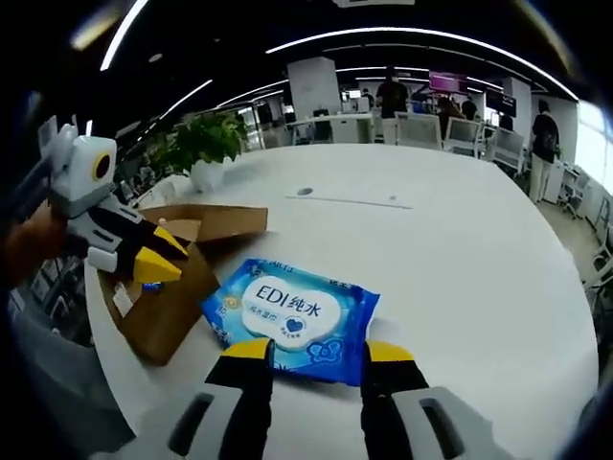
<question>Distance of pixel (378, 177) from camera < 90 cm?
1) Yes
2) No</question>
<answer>1</answer>
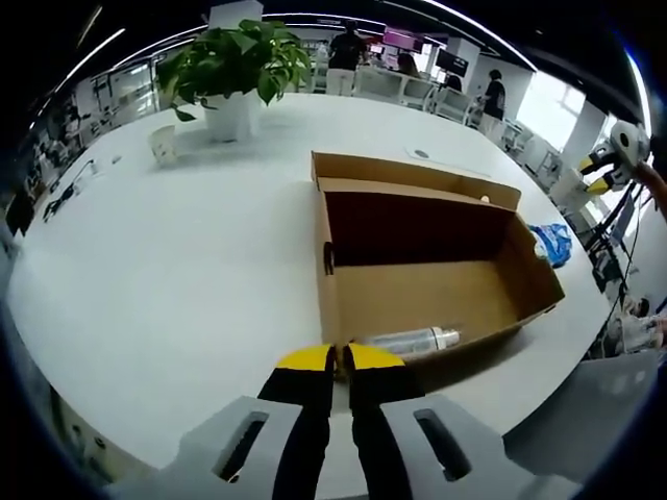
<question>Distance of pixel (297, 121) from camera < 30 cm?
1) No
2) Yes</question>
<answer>1</answer>
